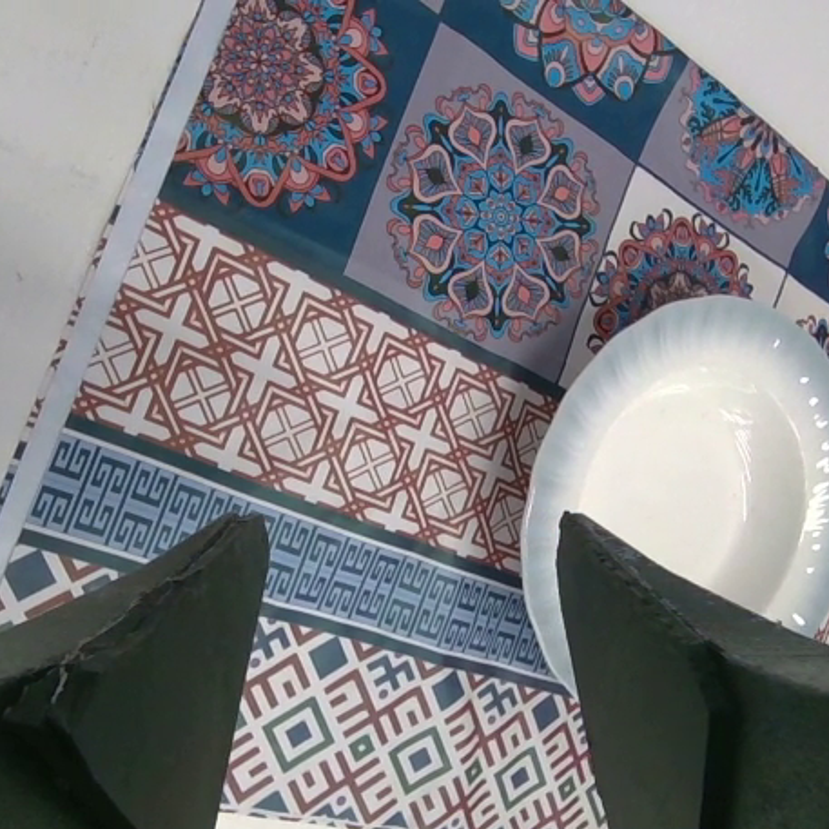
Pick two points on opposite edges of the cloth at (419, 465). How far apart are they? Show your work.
True size: about 39.8 cm
Opposite edges: (223, 801), (668, 40)
Size in the image = sqrt((668 - 223)^2 + (801 - 40)^2) = 882 px
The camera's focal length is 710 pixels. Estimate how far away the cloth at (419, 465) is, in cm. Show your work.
Distance = focal length * true size / size in the image = 710 * 39.8 / 882 = 32.0 cm
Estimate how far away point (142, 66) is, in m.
0.252
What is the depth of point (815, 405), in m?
0.355
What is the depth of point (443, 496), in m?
0.319
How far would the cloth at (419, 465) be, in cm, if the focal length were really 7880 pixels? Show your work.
Distance = focal length * true size / size in the image = 7880 * 39.8 / 882 = 355.6 cm
